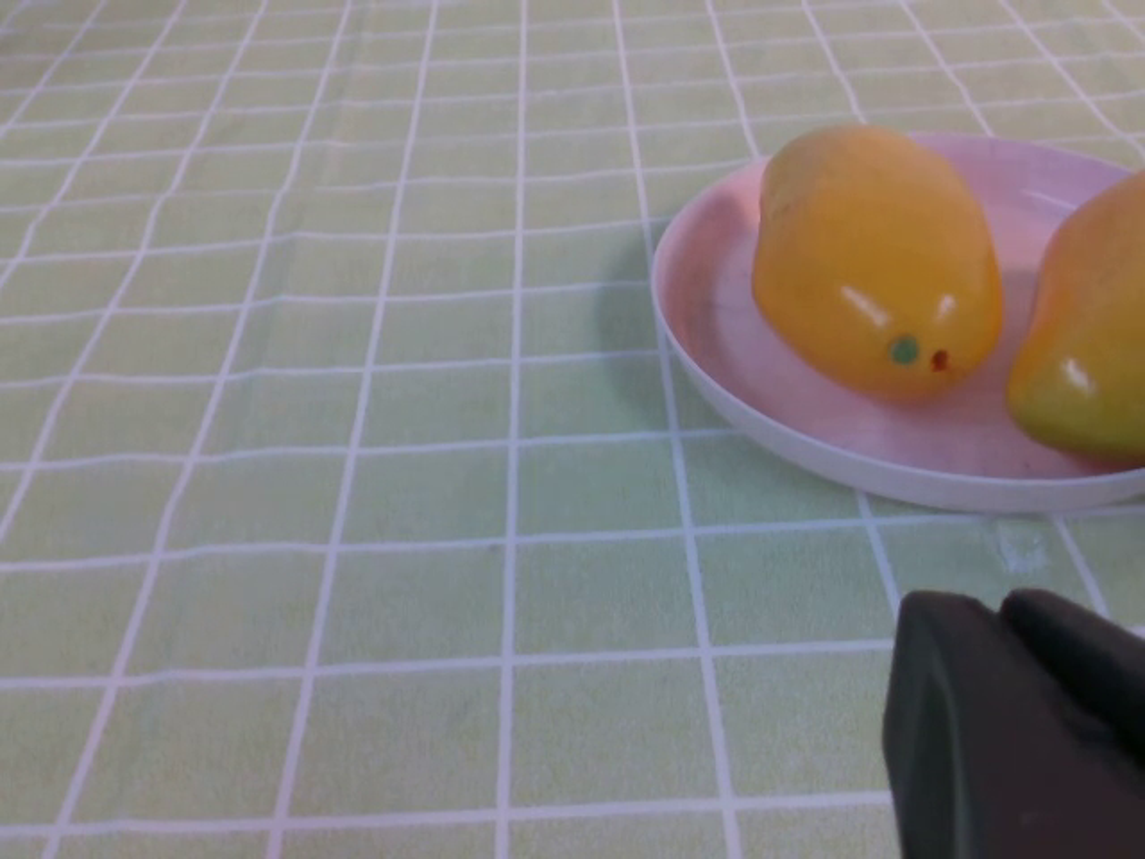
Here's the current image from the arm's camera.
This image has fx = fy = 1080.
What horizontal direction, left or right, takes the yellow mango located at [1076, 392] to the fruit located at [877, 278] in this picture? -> Left
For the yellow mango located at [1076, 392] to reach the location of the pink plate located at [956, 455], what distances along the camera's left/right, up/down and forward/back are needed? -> 18mm to the left, 16mm down and 33mm forward
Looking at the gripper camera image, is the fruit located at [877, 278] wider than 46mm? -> Yes
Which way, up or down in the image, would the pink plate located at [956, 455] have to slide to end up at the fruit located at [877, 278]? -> Up
